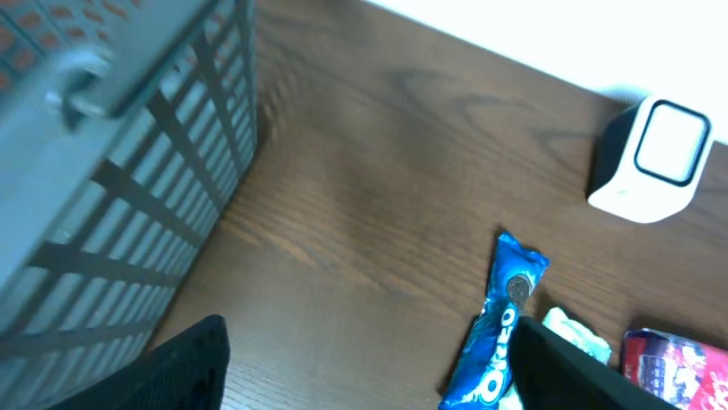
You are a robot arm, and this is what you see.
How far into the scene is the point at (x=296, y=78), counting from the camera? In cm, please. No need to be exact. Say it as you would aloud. Forty-four centimetres.
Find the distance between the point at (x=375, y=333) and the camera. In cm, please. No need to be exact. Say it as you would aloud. Thirty-seven centimetres.
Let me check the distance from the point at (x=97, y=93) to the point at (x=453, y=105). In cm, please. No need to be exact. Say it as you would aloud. Forty centimetres.
